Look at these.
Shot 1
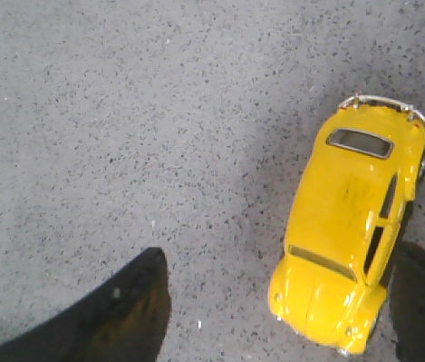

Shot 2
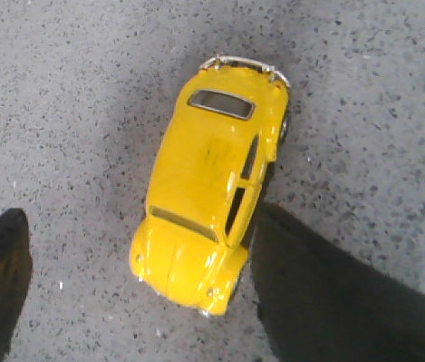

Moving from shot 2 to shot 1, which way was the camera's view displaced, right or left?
left
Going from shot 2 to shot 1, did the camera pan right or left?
left
